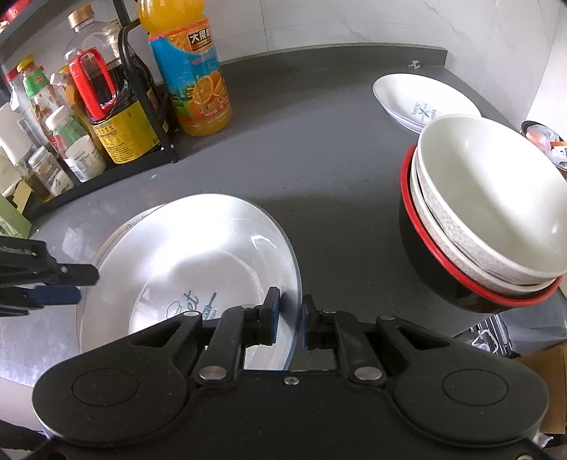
measured distance the surface at x=124, y=78 to the surface at x=497, y=220:
44.7 cm.
the surface at x=497, y=220 z distance from camera:
19.9 cm.
depth to the surface at x=124, y=78:
23.3 cm.
the surface at x=500, y=223 to the surface at x=141, y=178 straight line:
44.9 cm.
the surface at x=500, y=223 depth estimate:
19.7 cm.
nearest pick (the surface at x=141, y=178, the surface at x=398, y=200):
The surface at x=398, y=200.
